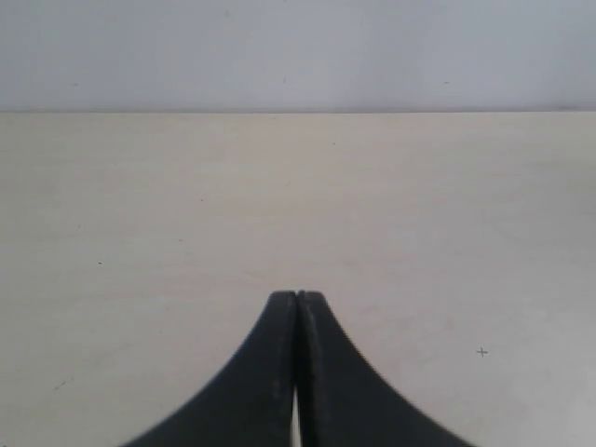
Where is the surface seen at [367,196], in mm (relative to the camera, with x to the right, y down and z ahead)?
(80, -8, 519)

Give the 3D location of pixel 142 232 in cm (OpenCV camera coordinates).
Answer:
(-14.5, 2.8, 43.4)

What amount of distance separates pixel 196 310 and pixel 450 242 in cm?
26.6

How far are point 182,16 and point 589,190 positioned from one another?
1.786ft

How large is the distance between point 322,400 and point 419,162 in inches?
21.45

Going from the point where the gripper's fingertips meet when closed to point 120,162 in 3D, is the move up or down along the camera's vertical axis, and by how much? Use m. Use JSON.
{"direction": "up", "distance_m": 0.076}

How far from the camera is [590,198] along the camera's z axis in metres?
0.571

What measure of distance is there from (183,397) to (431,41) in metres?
0.539

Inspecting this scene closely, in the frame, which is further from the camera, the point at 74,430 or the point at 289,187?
the point at 289,187

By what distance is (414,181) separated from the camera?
0.553m

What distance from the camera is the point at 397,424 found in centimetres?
6.4

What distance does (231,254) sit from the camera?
0.425 m

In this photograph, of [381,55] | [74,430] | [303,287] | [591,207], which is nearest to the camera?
[74,430]

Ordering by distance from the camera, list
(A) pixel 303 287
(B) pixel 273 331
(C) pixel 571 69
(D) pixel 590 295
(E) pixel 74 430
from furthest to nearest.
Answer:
(C) pixel 571 69 → (D) pixel 590 295 → (A) pixel 303 287 → (E) pixel 74 430 → (B) pixel 273 331

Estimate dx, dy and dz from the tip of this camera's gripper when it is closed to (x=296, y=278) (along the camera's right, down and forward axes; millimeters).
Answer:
(-1, 37, 293)

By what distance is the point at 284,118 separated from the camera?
2.059 feet

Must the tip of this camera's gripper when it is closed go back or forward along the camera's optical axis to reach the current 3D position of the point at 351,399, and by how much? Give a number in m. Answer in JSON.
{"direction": "back", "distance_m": 0.049}

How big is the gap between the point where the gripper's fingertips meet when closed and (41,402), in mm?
272

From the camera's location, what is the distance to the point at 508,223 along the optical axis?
0.515m

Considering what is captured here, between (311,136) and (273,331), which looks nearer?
(273,331)

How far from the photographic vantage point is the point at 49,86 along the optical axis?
0.558 meters

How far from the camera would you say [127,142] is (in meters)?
0.542

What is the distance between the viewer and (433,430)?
0.205 feet

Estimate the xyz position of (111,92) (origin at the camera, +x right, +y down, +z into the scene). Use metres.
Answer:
(-0.233, -0.138, 0.581)

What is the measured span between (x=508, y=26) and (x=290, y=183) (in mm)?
395
